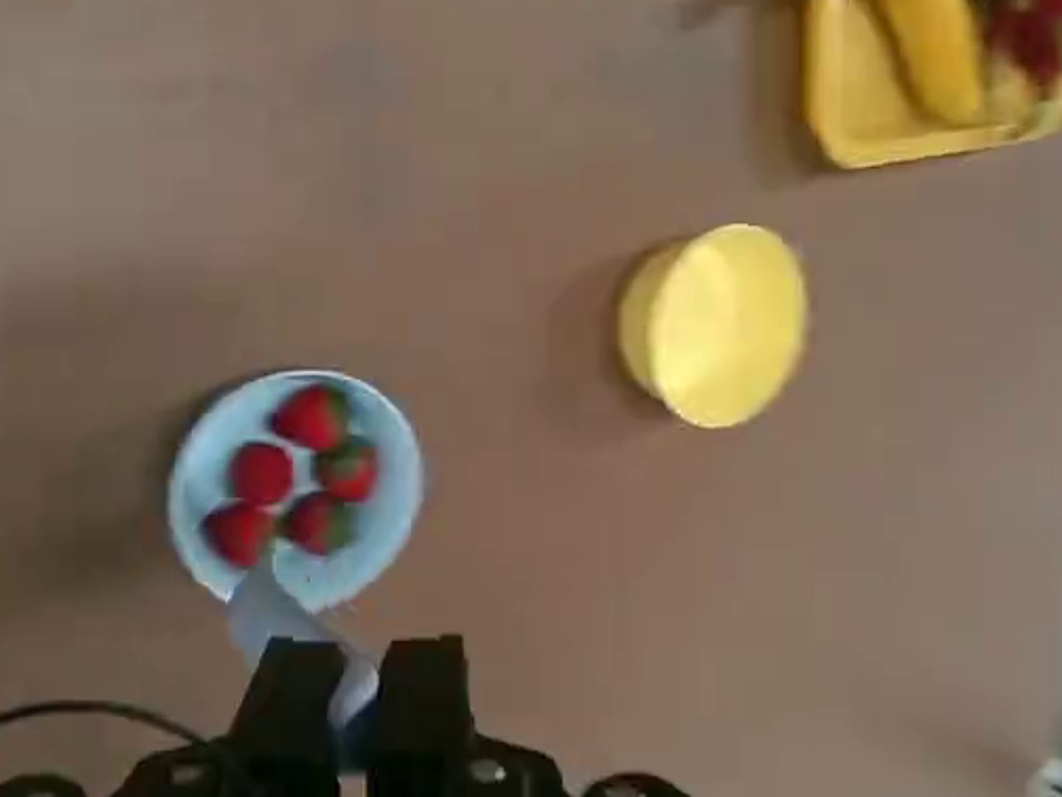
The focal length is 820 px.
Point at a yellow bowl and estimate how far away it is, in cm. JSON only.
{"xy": [713, 313], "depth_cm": 52.1}
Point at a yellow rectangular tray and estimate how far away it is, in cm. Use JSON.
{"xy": [862, 112], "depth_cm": 54.1}
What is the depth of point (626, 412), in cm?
51.3
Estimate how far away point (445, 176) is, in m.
0.422
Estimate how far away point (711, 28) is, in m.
0.474
